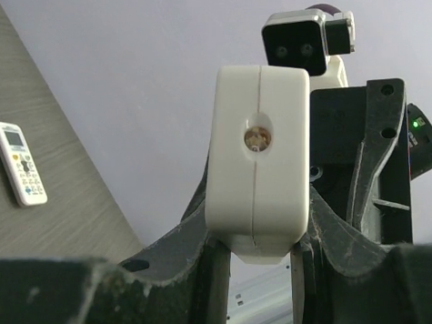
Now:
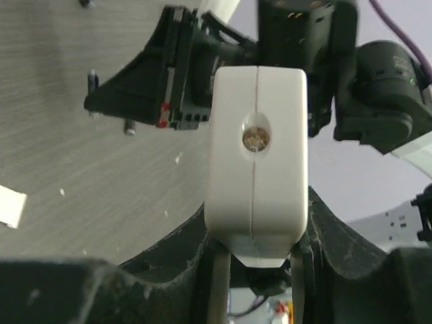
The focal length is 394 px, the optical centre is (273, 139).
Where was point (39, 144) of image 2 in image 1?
out of view
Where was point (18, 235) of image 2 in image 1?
out of view
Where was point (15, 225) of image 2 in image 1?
out of view
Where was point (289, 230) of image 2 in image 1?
on the gripper
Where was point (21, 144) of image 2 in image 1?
out of view
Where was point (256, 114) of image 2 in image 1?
moved
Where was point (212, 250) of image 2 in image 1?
on the gripper
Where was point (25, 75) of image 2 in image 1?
out of view
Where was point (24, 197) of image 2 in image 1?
out of view
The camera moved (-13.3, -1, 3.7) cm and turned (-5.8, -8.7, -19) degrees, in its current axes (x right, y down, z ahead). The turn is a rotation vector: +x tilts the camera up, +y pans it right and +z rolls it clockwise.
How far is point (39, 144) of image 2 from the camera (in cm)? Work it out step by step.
Same point in image 1: out of view, so can't triangulate
Estimated depth ≈ 32.5 cm
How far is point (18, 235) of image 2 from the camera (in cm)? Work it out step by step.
Same point in image 1: out of view, so can't triangulate
Estimated depth ≈ 29.5 cm
